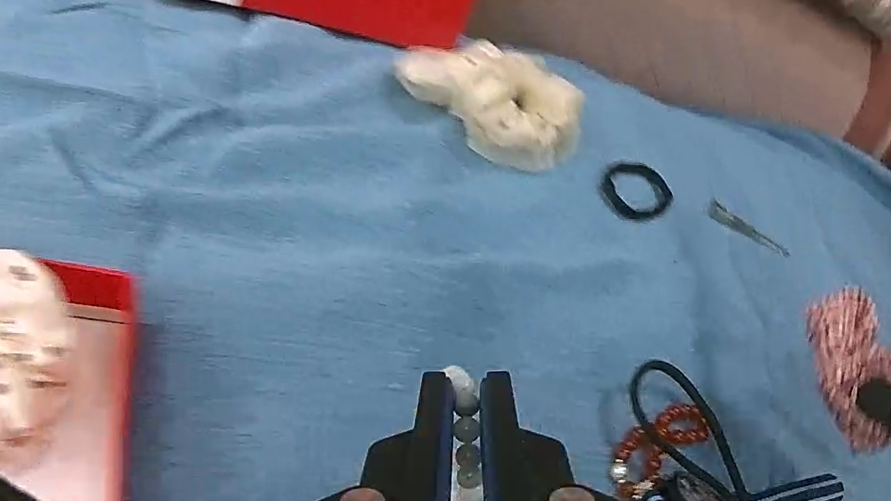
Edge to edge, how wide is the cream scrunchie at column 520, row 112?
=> Approx. 4.5 inches
